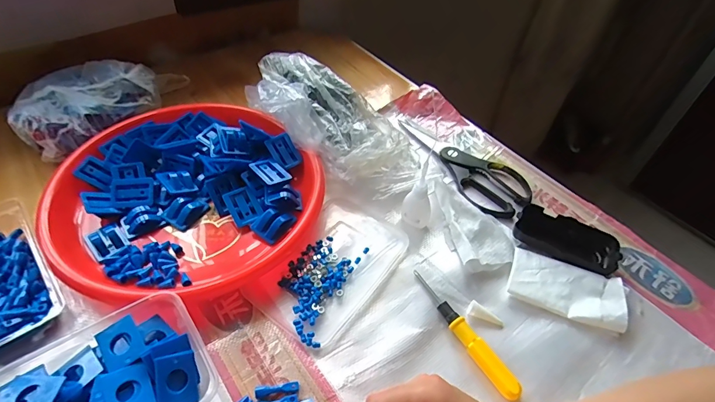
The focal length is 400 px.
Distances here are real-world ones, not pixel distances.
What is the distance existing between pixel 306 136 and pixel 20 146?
39.3 centimetres

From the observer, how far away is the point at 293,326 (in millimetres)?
385

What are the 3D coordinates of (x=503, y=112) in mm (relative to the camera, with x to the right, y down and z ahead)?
(579, -350, 1580)

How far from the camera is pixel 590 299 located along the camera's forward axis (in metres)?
0.42

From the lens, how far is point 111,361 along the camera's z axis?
0.33m

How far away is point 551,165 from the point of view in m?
1.73

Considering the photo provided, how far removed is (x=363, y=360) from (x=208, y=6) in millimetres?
665

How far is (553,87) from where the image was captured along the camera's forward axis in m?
1.45

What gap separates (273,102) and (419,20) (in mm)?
1125

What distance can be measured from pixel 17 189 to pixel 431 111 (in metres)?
0.57

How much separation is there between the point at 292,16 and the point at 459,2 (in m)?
0.72

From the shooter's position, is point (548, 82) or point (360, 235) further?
point (548, 82)

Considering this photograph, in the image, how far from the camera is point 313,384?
1.156 feet

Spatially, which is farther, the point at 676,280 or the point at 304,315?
the point at 676,280

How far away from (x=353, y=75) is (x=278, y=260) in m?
0.41

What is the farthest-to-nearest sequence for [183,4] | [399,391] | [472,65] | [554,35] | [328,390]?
[472,65], [554,35], [183,4], [328,390], [399,391]

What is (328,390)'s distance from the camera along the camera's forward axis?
350mm

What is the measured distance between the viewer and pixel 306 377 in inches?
14.03

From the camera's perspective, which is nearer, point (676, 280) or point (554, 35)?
point (676, 280)

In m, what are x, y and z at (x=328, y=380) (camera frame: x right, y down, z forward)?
(-0.026, 0.160, 0.356)

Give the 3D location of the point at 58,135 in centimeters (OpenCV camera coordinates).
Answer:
(-37.2, -8.2, 49.6)

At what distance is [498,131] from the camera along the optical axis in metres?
1.64

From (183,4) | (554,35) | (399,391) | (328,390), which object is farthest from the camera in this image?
(554,35)
